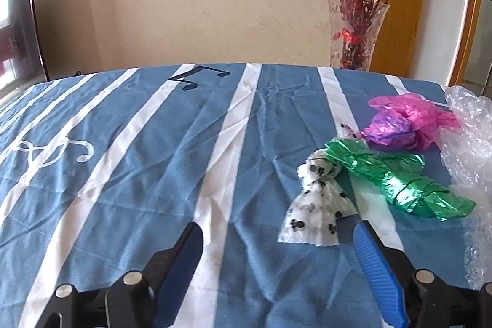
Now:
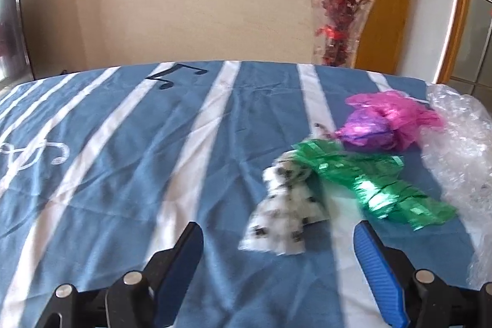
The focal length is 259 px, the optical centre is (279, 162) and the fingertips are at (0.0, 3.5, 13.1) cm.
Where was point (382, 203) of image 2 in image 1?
[408, 197]
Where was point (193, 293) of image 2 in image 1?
[235, 285]
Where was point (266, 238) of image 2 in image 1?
[303, 231]
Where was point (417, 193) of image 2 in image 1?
[440, 188]
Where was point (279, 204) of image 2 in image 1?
[314, 199]
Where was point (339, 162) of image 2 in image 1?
[367, 160]
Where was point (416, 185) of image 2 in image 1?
[438, 182]
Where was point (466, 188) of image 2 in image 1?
[481, 187]
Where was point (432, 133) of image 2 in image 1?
[450, 133]
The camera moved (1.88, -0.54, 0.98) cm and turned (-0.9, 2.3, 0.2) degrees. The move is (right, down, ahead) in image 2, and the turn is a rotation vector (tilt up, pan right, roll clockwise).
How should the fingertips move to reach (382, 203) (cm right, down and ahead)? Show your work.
In image 1: (408, 197)
Lens distortion: too large to triangulate
Estimated depth ~ 18.4 cm
Right of the camera ~ 7.8 cm
Down from the camera ~ 3.1 cm
From the fingertips = (right, down, depth) - fingertips = (7.8, 3.1, 18.4) - (0.0, 3.5, 13.1) = (7.8, -0.4, 5.3) cm
If I closed now, would that point be between the fingertips? no
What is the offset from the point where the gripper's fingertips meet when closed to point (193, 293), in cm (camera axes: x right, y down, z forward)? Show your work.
In image 1: (235, 285)
Lens distortion: too large to triangulate
Estimated depth ~ 14.0 cm
Right of the camera ~ -5.3 cm
Down from the camera ~ 8.1 cm
From the fingertips = (right, down, depth) - fingertips = (-5.3, 8.1, 14.0) - (0.0, 3.5, 13.1) = (-5.3, 4.6, 0.9) cm
If I closed now, would that point be between the fingertips? no
